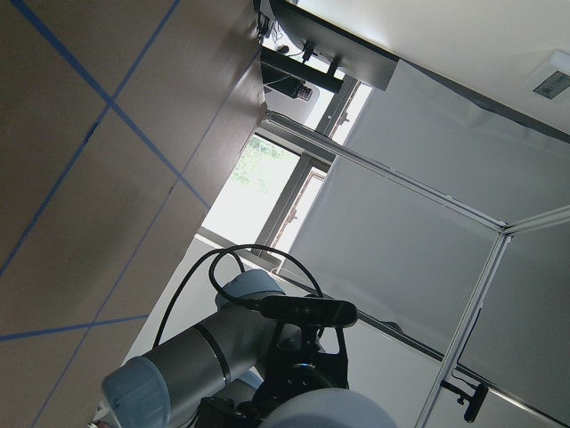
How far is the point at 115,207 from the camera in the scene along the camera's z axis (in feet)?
2.559

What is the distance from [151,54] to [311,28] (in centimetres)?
44.9

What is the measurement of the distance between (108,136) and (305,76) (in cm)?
66.2

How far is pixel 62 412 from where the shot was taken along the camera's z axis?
1030mm

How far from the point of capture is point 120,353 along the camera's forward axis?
123.3cm

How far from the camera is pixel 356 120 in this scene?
9.417 feet

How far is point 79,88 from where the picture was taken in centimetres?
54.0

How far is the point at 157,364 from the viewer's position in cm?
43.1

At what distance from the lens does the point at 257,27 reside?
3.364 ft

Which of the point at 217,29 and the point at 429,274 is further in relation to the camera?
the point at 429,274

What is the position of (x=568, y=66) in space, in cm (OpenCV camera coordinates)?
(149.3, -78.6, 216.1)

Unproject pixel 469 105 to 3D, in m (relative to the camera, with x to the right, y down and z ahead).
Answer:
(1.281, -0.763, 2.864)

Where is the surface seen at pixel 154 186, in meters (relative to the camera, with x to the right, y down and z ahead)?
(-0.283, -0.063, 0.898)

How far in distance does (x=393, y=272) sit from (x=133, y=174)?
7.035 ft

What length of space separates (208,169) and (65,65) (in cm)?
67.8

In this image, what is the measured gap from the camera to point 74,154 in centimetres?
59.6

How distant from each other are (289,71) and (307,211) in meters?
1.599

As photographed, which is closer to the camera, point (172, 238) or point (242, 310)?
point (242, 310)

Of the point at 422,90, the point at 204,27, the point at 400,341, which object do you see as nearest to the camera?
the point at 204,27

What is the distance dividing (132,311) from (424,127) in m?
2.362

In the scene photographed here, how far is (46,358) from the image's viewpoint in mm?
814

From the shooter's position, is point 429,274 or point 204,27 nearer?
point 204,27

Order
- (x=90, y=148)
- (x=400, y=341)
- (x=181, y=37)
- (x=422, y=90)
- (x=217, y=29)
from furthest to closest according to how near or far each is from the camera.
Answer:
(x=422, y=90) → (x=400, y=341) → (x=217, y=29) → (x=181, y=37) → (x=90, y=148)
